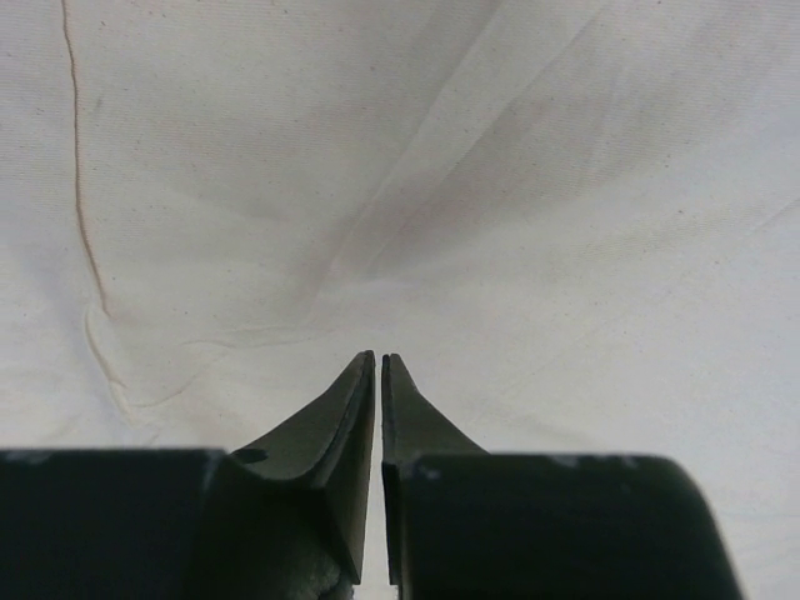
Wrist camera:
camera to the cloth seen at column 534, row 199 distance pls
(in metres) A rough figure will do. Answer in JSON.
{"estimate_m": 0.15}

Relative to where the hand is now, is the cloth left or right? Answer in JSON.
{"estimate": "right"}

